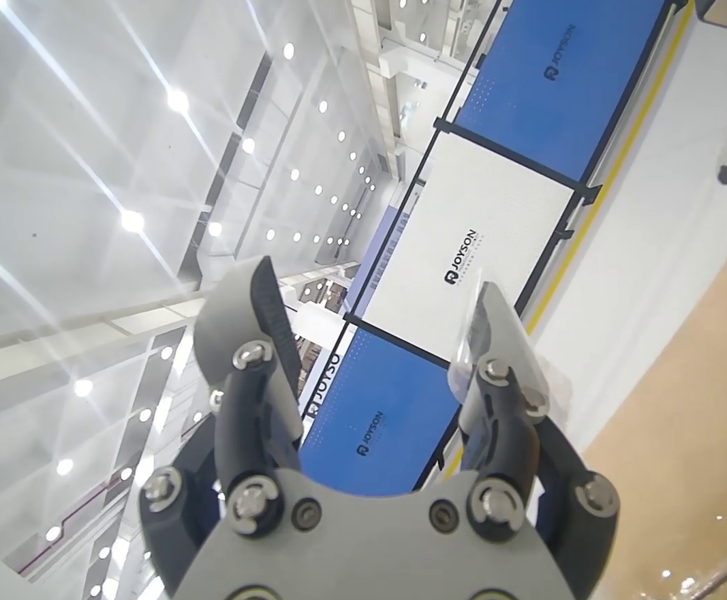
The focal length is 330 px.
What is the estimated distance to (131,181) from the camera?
7.55 meters

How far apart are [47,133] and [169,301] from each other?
215.49 inches

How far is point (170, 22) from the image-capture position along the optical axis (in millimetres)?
6219

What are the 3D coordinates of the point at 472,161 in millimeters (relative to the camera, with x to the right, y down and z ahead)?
(715, -911, 2068)

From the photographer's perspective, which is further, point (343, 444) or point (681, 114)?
point (343, 444)

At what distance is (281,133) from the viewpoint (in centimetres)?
1088.9

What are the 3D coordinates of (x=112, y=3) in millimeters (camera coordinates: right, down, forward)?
(-4510, -5255, 5236)

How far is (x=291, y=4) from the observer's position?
832.8cm

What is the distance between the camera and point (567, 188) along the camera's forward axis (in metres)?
2.03

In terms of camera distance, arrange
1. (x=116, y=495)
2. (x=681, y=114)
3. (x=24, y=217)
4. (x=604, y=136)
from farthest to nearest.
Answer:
(x=116, y=495), (x=24, y=217), (x=604, y=136), (x=681, y=114)

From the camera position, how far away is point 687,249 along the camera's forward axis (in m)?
1.13

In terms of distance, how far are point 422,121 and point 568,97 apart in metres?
12.47

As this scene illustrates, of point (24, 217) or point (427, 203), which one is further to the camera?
point (24, 217)

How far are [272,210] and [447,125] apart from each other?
11.39m

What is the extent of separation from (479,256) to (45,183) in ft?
26.74

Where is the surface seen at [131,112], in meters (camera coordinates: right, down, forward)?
(-4.981, -3.992, 6.698)

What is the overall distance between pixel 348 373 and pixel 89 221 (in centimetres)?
801.8

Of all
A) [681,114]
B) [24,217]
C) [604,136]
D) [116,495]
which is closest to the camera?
[681,114]

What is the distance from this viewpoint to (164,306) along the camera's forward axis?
31.895ft

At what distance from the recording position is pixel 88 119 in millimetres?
6067

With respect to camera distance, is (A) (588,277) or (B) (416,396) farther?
(B) (416,396)

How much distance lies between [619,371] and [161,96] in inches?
369.12

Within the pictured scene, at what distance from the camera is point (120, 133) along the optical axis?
6732 mm
